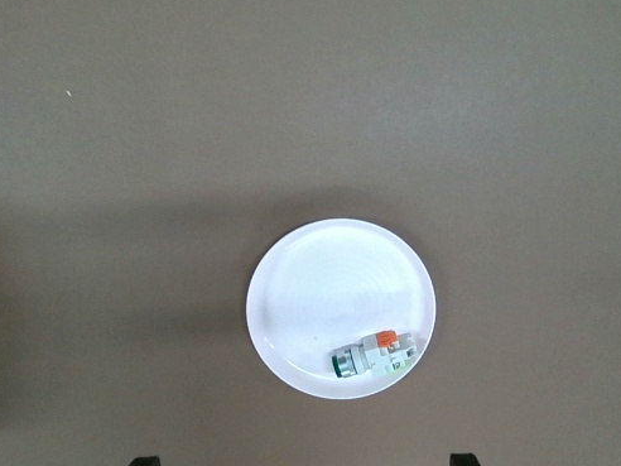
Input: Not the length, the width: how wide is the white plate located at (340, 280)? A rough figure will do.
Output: around 18 centimetres
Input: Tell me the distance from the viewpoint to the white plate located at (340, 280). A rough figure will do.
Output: around 48 centimetres
